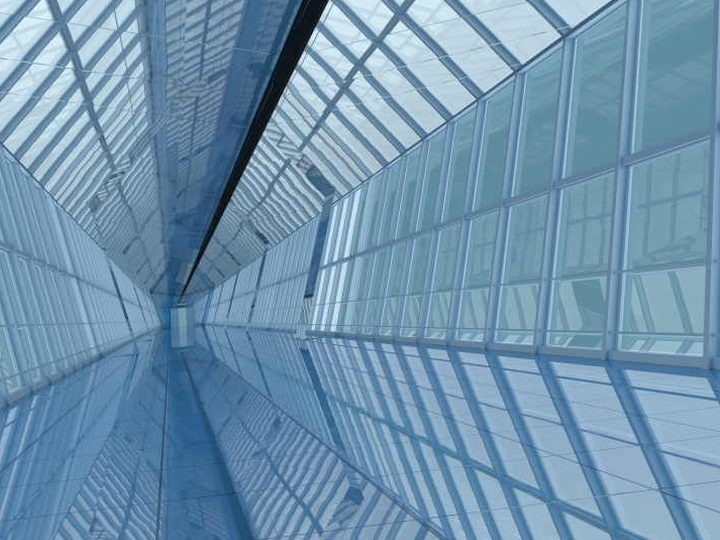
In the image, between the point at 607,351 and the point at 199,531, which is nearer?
the point at 199,531

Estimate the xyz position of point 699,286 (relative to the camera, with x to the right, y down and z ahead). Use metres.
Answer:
(14.17, 0.43, 38.64)

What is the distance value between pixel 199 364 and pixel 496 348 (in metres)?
5.82

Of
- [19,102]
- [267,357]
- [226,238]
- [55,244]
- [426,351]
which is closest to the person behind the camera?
[19,102]

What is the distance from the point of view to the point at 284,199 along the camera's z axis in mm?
25575

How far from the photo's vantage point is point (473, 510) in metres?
3.89

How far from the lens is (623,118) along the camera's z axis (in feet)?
35.8

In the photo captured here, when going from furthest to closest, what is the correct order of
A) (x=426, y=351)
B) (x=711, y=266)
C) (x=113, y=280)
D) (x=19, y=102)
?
(x=113, y=280), (x=426, y=351), (x=19, y=102), (x=711, y=266)

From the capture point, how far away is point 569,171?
35905mm

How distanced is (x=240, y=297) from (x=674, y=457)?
6041 cm

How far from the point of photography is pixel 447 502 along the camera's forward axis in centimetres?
407

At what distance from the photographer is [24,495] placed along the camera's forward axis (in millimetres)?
4996

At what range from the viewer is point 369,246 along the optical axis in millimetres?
40358

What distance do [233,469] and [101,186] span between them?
17383mm

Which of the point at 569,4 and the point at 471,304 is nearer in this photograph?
the point at 569,4

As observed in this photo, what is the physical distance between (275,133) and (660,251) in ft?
89.5

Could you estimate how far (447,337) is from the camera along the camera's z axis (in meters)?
16.5

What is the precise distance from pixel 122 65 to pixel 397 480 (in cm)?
743

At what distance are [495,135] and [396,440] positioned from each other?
102ft

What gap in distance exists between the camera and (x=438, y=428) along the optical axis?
6.25 m

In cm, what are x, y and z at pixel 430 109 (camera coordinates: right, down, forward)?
(138, -301, 1642)

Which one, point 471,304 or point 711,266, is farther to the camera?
point 471,304

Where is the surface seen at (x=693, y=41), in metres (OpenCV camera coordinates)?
(16.82, -11.25, 42.80)
